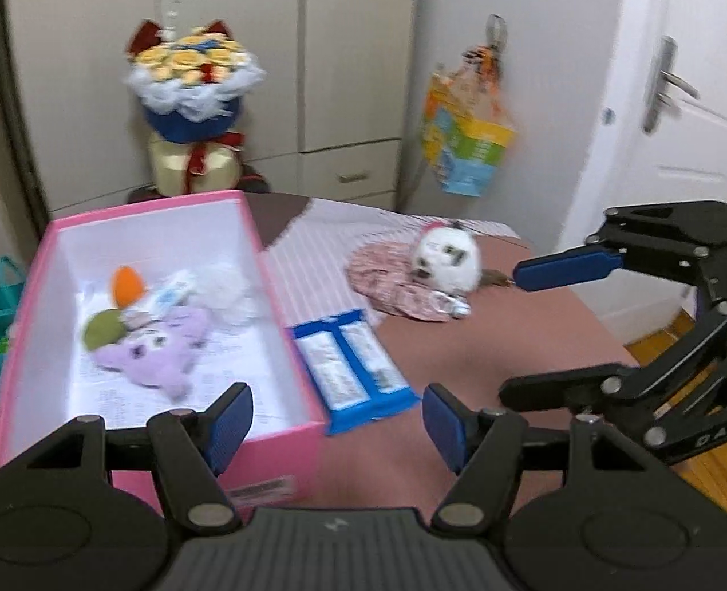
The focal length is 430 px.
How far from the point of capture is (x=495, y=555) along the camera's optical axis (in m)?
0.052

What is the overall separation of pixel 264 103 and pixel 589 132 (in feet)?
2.504

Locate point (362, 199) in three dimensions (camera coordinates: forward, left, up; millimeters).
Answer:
(1348, 3, 309)

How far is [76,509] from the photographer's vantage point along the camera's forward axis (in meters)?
0.051

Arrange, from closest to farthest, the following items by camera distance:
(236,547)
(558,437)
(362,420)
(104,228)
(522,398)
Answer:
1. (236,547)
2. (558,437)
3. (522,398)
4. (362,420)
5. (104,228)

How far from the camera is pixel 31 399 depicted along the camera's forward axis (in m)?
0.236

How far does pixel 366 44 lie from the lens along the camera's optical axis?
1.012 metres

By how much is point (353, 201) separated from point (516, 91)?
2.149 feet

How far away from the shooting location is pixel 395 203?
4.814 ft

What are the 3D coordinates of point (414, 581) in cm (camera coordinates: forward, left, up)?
(4.6, -0.7, -3.7)

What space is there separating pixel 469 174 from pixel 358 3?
21.34 inches

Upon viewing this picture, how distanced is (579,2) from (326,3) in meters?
0.607

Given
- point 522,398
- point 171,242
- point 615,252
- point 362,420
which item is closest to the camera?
point 522,398

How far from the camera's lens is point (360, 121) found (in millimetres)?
1161

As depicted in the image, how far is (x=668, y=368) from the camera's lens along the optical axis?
0.117 meters

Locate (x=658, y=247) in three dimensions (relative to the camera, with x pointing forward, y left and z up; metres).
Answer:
(0.164, -0.138, 0.022)

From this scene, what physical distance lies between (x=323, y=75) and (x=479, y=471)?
1.128m

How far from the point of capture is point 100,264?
39.3 centimetres

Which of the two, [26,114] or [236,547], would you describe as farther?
[26,114]

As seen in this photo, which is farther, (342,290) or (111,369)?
(342,290)

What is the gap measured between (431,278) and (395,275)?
40 millimetres

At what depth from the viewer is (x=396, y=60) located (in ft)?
3.576

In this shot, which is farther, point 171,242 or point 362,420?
point 171,242
